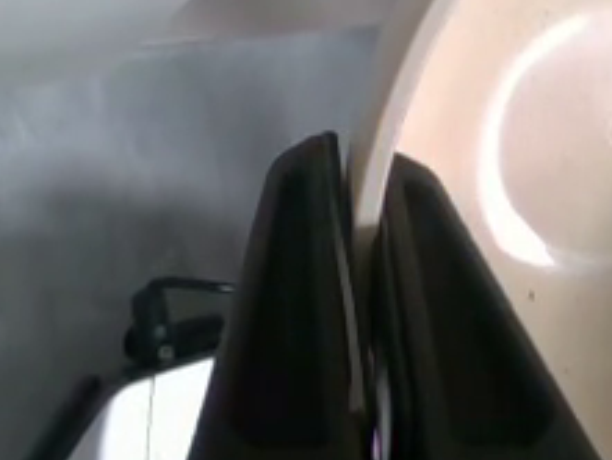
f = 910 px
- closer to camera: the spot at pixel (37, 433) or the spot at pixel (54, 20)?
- The spot at pixel (54, 20), I think.
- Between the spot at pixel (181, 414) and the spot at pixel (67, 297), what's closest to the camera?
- The spot at pixel (181, 414), it seems.
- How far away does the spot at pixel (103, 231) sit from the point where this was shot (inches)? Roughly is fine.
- Estimated at 31 inches.
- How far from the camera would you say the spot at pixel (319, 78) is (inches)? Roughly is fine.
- Estimated at 35 inches.
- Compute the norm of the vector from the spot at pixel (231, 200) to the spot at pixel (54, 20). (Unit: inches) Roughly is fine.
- roughly 14 inches
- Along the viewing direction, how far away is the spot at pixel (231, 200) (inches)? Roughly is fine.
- That's 33 inches.
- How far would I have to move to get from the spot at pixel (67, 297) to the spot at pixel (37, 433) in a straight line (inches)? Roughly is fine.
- 5 inches
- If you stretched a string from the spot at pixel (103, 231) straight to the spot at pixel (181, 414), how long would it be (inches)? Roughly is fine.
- Roughly 11 inches.
